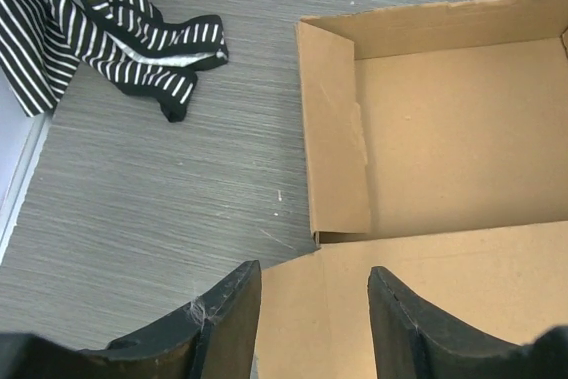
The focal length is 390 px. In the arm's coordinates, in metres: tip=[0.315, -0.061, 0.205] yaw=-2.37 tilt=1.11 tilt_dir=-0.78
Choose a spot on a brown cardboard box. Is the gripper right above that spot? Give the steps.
Brown cardboard box: at (463, 117)
Going straight down, the gripper lands at: (322, 295)
Offset right in the image ≈ 0.130 m
Offset up in the image ≈ 0.162 m
Image right, in the arm's axes = (cos(yaw), sin(yaw)) = (cos(-2.37), sin(-2.37)) = (-0.717, -0.697)
Image up, in the arm's axes = (-sin(yaw), cos(yaw)) = (0.697, -0.717)
Move = offset right * image right + offset up * image up = 0.130 * (-0.717, -0.697) + 0.162 * (0.697, -0.717) = (0.020, -0.207) m
Goal = tip + move = (0.315, -0.061) + (0.020, -0.207) = (0.335, -0.268) m
Length of the move = sqrt(0.020^2 + (-0.207)^2) = 0.208 m
Lined up (within 0.02 m)? 0.208 >= 0.02, so no
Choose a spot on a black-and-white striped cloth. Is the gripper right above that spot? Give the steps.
Black-and-white striped cloth: at (108, 27)
Going straight down, the gripper lands at: (322, 295)
Offset right in the image ≈ -0.188 m
Offset up in the image ≈ 0.227 m
Image right, in the arm's axes = (cos(yaw), sin(yaw)) = (cos(-2.37), sin(-2.37)) = (-0.717, -0.697)
Image up, in the arm's axes = (-sin(yaw), cos(yaw)) = (0.697, -0.717)
Move = offset right * image right + offset up * image up = -0.188 * (-0.717, -0.697) + 0.227 * (0.697, -0.717) = (0.293, -0.032) m
Goal = tip + move = (0.315, -0.061) + (0.293, -0.032) = (0.608, -0.093) m
Length of the move = sqrt(0.293^2 + (-0.032)^2) = 0.295 m
Lined up (within 0.02 m)? 0.295 >= 0.02, so no
